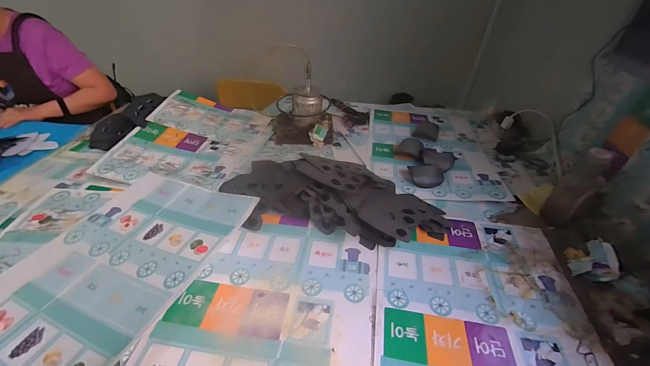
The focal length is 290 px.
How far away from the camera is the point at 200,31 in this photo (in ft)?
7.320

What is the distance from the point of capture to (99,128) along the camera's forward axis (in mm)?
1022

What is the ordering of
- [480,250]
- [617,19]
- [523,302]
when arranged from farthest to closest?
1. [617,19]
2. [480,250]
3. [523,302]

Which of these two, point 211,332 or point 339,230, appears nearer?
point 211,332

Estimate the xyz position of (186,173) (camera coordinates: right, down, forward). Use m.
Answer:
(-0.411, -0.027, 0.847)

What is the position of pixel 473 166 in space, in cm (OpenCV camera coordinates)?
(47.9, -5.3, 92.2)

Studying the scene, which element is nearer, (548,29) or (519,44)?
(548,29)

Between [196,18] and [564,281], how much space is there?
2.618 meters

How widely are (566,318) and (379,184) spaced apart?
0.464 metres

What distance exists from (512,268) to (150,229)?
0.833 meters

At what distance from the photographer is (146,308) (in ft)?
1.680

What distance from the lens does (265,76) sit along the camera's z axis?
2.227 metres

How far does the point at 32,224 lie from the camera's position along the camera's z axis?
2.252 ft

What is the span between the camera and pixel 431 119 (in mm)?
1206

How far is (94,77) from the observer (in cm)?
119.4

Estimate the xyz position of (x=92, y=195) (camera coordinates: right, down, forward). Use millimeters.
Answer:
(-628, 33, 774)

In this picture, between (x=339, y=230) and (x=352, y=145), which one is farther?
(x=352, y=145)

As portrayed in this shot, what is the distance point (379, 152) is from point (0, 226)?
40.22 inches

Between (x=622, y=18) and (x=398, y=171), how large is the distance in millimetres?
700

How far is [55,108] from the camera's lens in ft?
3.799

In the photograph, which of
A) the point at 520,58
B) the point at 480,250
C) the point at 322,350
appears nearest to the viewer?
the point at 322,350

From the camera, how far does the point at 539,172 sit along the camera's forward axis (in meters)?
0.963

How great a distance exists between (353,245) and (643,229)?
2.089 ft
